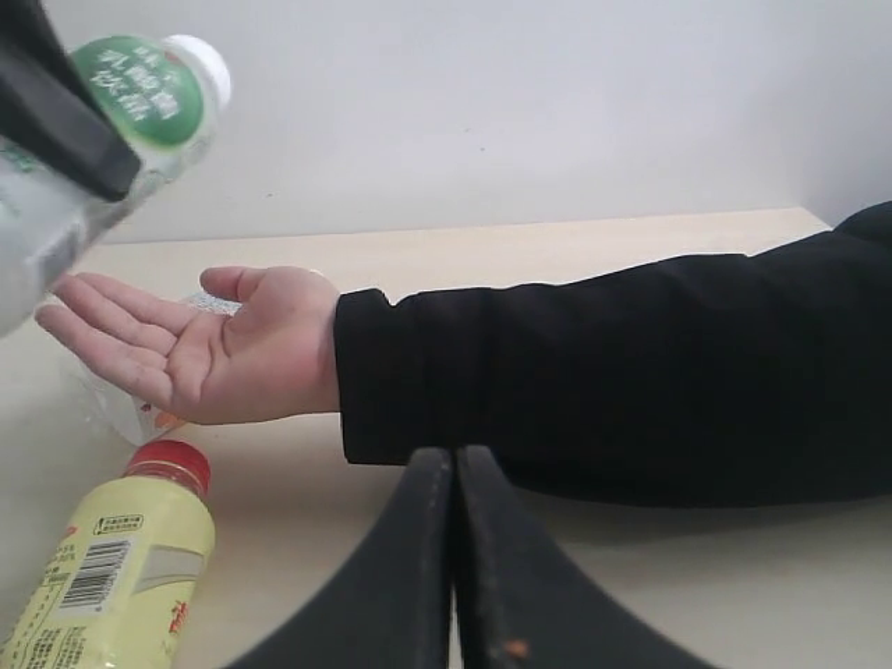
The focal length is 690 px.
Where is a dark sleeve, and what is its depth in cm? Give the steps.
Pixel: (691, 379)
Edge pixels: (612, 273), (635, 502)
Apparent size = √((635 - 612)² + (502 - 273)²) = 230 px
True size ≈ 10.5 cm
Depth = focal length · true size / apparent size = 690 · 10.5 / 230 = 31.5 cm
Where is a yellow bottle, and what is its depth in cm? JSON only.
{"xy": [106, 606], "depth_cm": 25.4}
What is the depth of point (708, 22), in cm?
61.5
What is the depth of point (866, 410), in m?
0.283
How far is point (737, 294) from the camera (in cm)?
29.3
